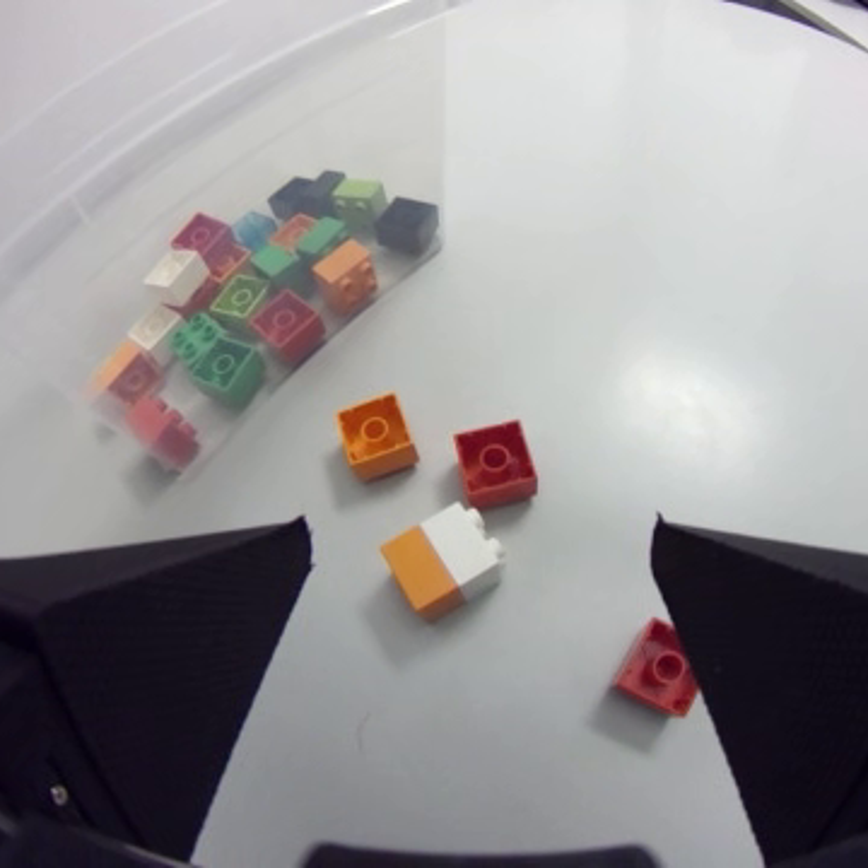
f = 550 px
Question: I'd like to know the width of the orange brick at (374, 435). Give it in cm.
Answer: Approximately 3.4 cm.

Question: which of the red brick at (495, 459) and the orange-and-white brick at (442, 562) does the camera see from farther away
Answer: The red brick.

Question: What's the depth of the orange brick at (374, 435) in this frame? Give it in cm.
Answer: Approximately 26.6 cm.

